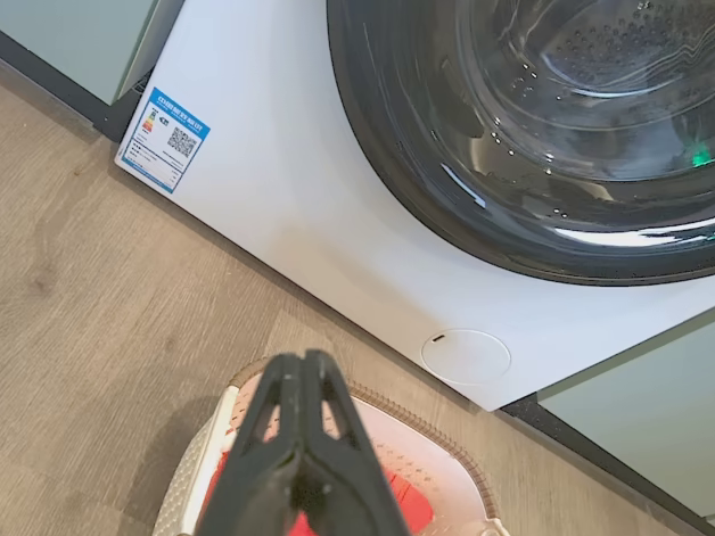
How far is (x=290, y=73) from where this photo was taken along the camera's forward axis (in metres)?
0.520

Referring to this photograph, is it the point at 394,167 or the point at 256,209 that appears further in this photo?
the point at 256,209

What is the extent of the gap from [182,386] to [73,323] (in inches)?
4.89

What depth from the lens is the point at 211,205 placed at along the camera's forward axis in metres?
0.647

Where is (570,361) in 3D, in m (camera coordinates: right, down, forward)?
(0.264, 0.117, 0.710)

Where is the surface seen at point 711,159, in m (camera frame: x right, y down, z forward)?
(0.302, -0.092, 0.501)

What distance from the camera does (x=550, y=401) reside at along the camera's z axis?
0.794 m

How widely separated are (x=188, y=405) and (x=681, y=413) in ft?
2.102

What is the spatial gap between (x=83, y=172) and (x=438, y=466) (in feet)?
1.675

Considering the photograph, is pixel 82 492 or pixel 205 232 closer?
pixel 82 492

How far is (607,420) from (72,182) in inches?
30.16

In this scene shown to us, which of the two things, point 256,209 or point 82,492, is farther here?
point 256,209

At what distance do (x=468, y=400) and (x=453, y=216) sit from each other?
390mm

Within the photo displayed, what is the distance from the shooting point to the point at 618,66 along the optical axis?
489 millimetres

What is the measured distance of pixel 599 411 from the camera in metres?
0.789

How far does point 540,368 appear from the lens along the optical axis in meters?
0.729

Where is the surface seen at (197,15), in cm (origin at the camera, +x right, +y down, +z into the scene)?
(-14.3, -22.6, 50.1)

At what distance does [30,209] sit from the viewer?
1.864 feet

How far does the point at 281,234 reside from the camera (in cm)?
65.8

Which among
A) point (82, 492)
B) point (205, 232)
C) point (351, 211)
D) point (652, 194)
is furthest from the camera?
point (205, 232)

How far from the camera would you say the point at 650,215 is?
20.58 inches

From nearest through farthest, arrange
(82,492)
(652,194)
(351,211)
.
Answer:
(82,492), (652,194), (351,211)

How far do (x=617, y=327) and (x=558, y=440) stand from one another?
0.297m
